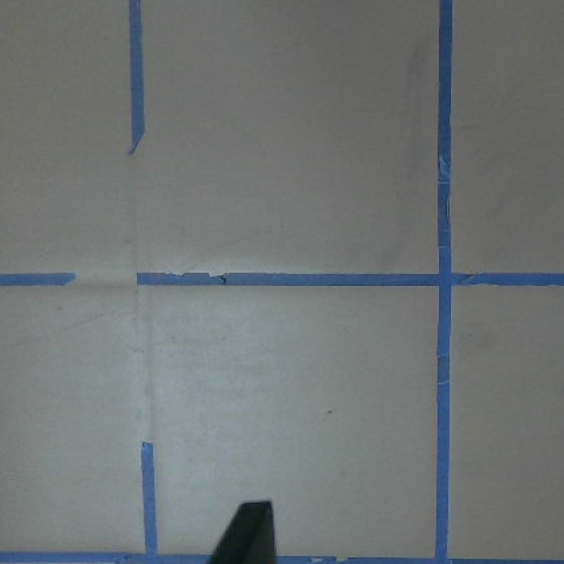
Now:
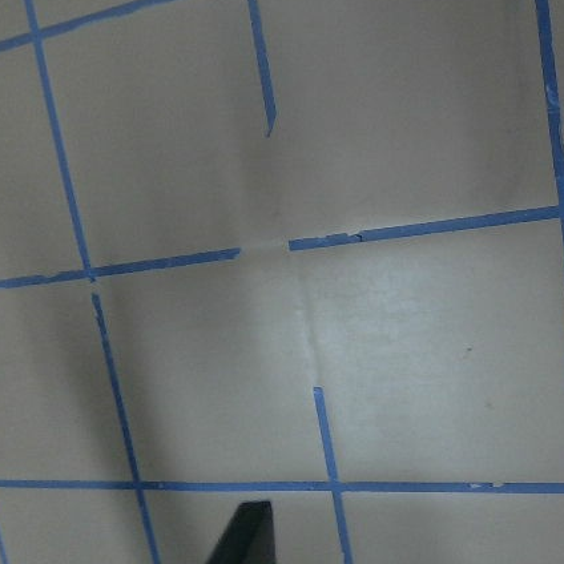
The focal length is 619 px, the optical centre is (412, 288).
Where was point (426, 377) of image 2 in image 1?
[278, 438]
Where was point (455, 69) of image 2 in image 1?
[351, 123]
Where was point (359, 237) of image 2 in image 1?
[223, 279]
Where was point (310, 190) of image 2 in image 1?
[172, 221]
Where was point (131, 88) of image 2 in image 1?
out of view
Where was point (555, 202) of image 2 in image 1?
[435, 270]
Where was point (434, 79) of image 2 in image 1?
[327, 128]
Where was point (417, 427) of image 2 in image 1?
[260, 494]
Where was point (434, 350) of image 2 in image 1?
[291, 410]
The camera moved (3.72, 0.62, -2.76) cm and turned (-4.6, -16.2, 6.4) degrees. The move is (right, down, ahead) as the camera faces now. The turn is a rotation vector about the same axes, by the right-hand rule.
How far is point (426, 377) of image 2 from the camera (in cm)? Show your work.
Same point in image 1: (278, 438)
Lens distortion: small
Without the rotation = (278, 438) rotated by (4.6, 16.2, -6.4) degrees = (470, 388)
Shift in x = 470 - 426 = 44 px
Pixels from centre = 470 - 412 = 58 px
Depth = (focal length * move right - pixels from centre * move ahead) / shift = (619 * 3.72 - 58 * (-2.76)) / 44 = (2302.68 - (-160.08)) / 44 = 2462.76 / 44 = 56.0 cm
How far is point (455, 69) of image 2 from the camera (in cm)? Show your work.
Same point in image 1: (351, 123)
Lens distortion: small
Without the rotation = (351, 123) rotated by (4.6, 16.2, -6.4) degrees = (506, 65)
Shift in x = 506 - 455 = 51 px
Pixels from centre = 506 - 412 = 94 px
Depth = (focal length * move right - pixels from centre * move ahead) / shift = (619 * 3.72 - 94 * (-2.76)) / 51 = (2302.68 - (-259.44)) / 51 = 2562.12 / 51 = 50.2 cm
